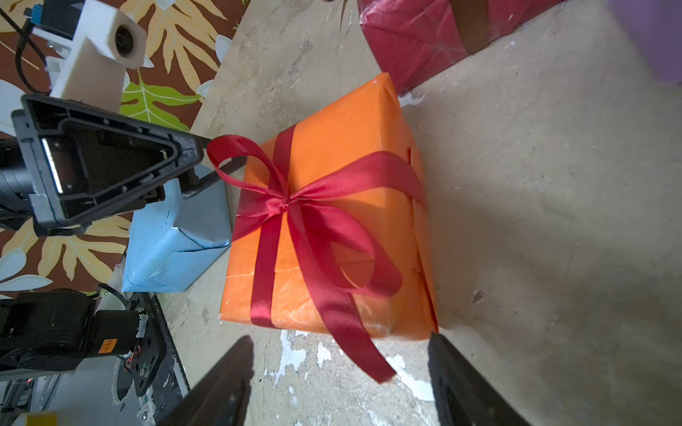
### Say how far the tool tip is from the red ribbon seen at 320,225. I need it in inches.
2.3 inches

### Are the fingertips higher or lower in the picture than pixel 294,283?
lower

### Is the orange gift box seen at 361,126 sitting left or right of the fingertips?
right

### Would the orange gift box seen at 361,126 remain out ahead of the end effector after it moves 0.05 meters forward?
yes

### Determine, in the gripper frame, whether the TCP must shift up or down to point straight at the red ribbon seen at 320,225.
up

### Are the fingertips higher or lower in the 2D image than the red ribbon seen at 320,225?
lower

